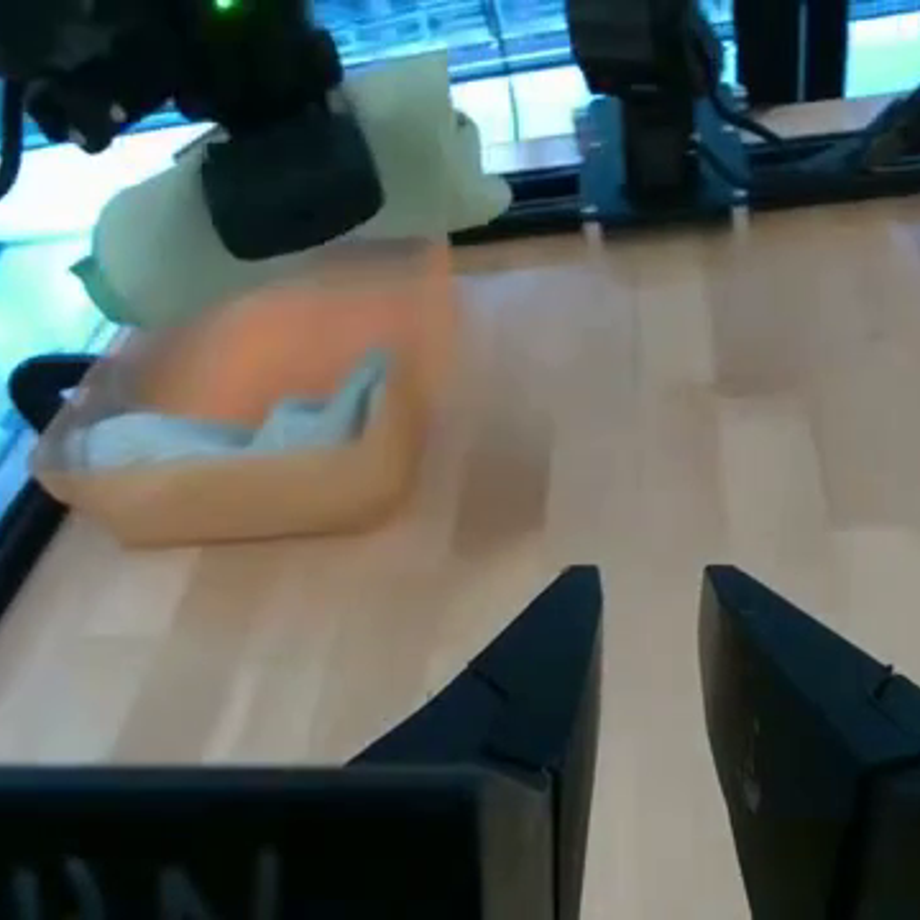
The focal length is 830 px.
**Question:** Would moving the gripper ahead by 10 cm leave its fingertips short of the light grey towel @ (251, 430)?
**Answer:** yes

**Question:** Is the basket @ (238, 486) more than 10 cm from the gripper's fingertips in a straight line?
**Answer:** yes

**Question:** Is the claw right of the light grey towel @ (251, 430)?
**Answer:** yes

